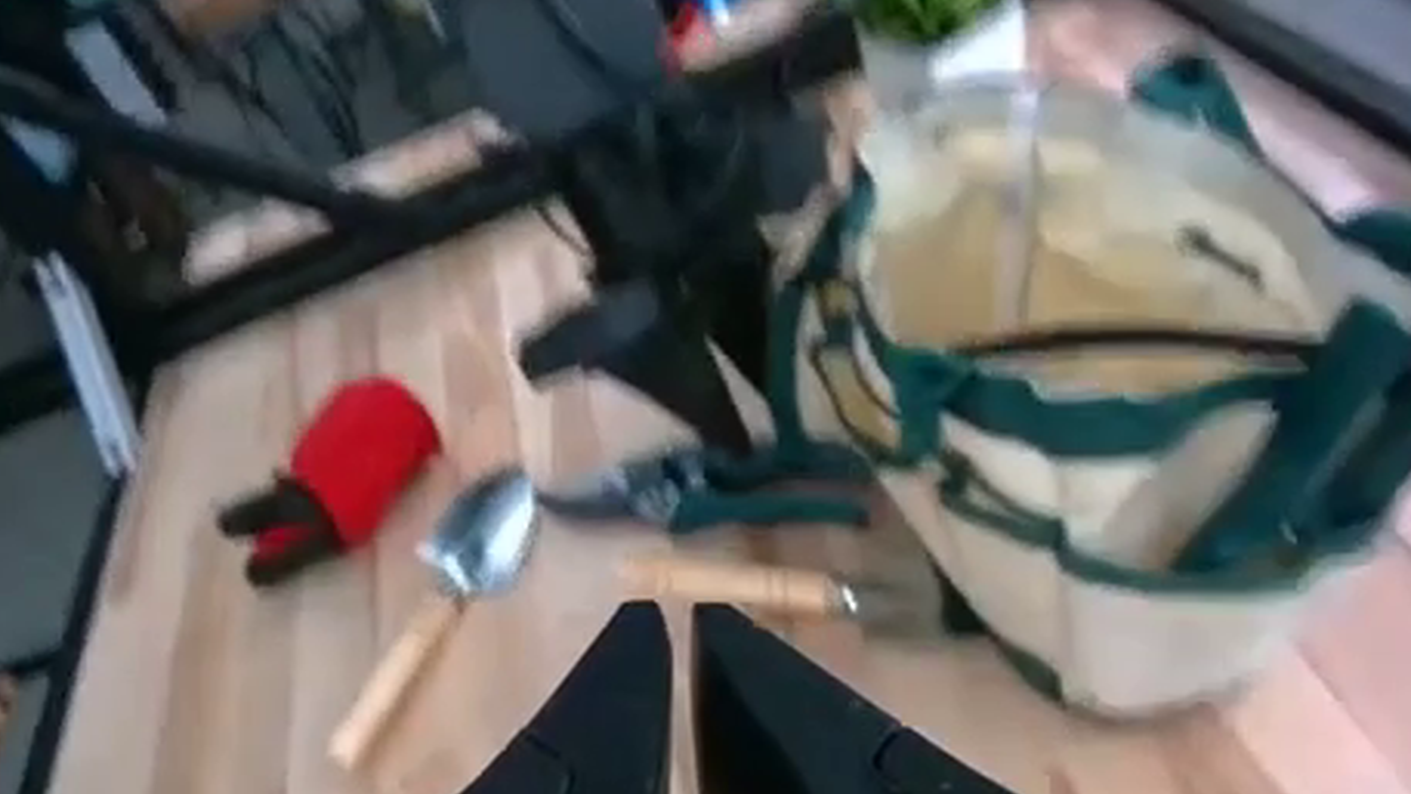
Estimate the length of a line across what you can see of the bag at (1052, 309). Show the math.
Physical span ≈ 18.4 cm
Edge pixels: (852, 183), (1385, 518)
Apparent span = √((1385 - 852)² + (518 - 183)²) = 630 px
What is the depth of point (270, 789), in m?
0.452
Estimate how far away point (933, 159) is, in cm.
37.9
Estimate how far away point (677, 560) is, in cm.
45.2
